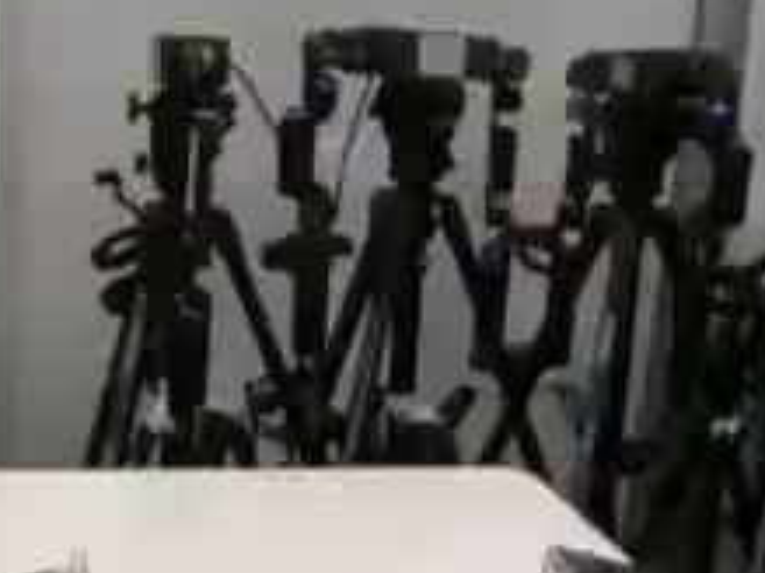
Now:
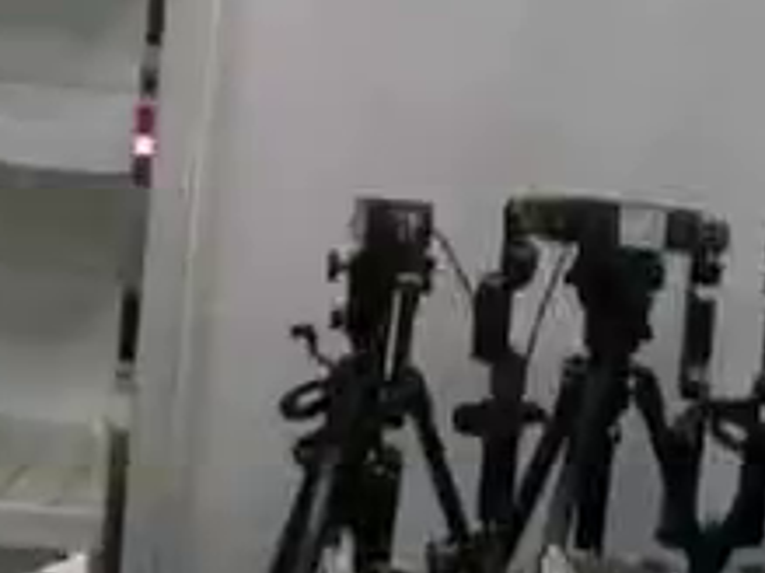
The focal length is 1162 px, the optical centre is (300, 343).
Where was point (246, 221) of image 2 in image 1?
[45, 67]
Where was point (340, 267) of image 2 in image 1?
[140, 109]
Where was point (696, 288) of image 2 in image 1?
[498, 115]
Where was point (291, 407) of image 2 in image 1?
[102, 256]
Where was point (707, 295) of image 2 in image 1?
[508, 122]
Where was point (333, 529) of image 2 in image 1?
[148, 378]
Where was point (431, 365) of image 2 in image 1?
[237, 203]
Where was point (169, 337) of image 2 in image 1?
out of view
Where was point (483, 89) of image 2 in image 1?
out of view
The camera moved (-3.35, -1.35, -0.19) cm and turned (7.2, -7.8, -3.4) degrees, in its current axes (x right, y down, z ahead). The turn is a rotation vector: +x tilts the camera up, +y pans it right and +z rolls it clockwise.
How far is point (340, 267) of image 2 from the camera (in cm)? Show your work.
In image 1: (140, 109)
Lens distortion: small
Without the rotation = (140, 109) rotated by (-7.2, 7.8, 3.4) degrees = (310, 255)
Shift in x = 310 - 340 = -30 px
Pixels from centre = 310 - 300 = 10 px
Depth = (focal length * move right - pixels from centre * move ahead) / shift = (1162 * (-3.35) - 10 * (-0.19)) / (-30) = (-3892.7 - (-1.9)) / (-30) = -3890.8 / (-30) = 129.7 cm
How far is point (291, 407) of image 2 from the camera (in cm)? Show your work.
In image 1: (102, 256)
Lens distortion: small
Without the rotation = (102, 256) rotated by (-7.2, 7.8, 3.4) degrees = (263, 396)
Shift in x = 263 - 291 = -28 px
Pixels from centre = 263 - 300 = -37 px
Depth = (focal length * move right - pixels from centre * move ahead) / shift = (1162 * (-3.35) - (-37) * (-0.19)) / (-28) = (-3892.7 - 7.03) / (-28) = -3899.73 / (-28) = 139.3 cm
